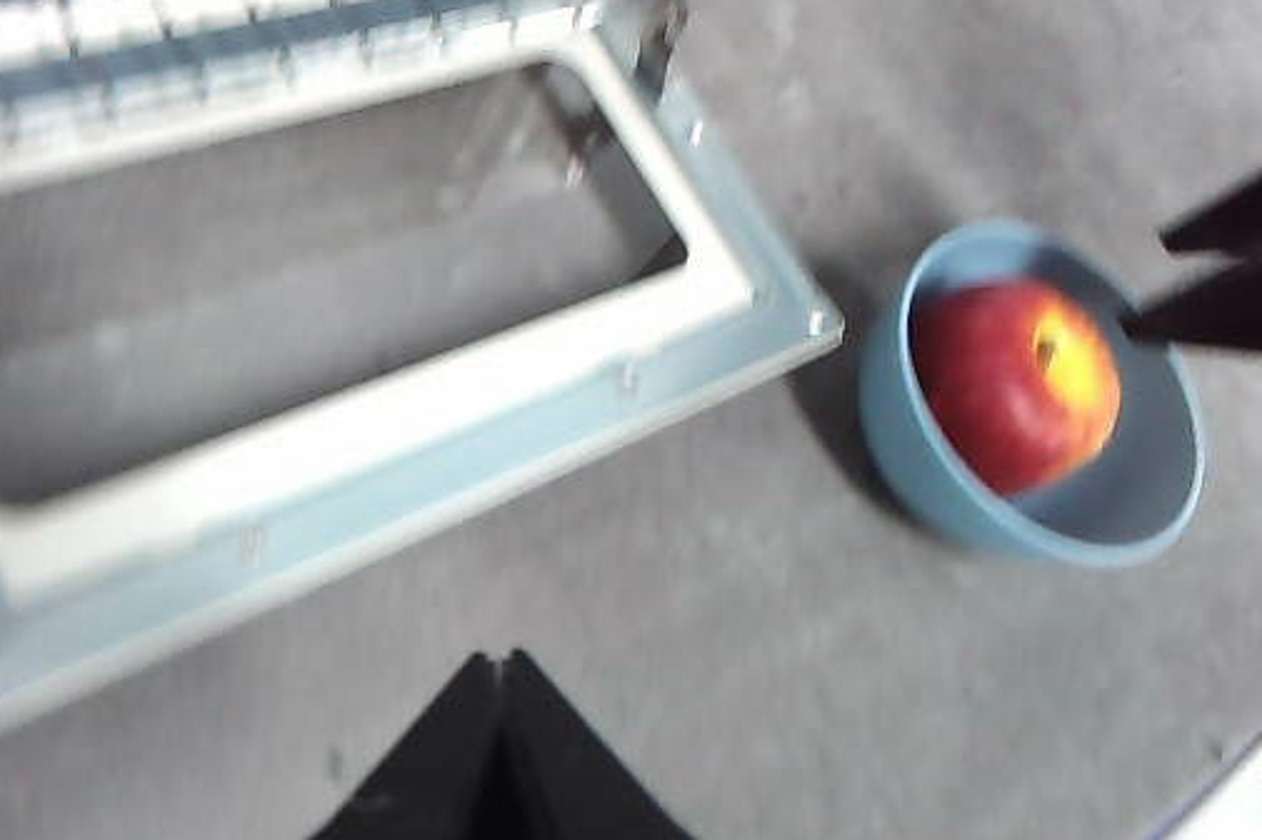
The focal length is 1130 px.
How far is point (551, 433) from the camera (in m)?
0.324
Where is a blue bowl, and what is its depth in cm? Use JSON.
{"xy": [1123, 506], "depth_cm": 39.7}
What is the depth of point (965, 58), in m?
0.530
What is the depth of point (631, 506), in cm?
37.3
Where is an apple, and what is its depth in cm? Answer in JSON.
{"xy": [1018, 376], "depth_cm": 37.2}
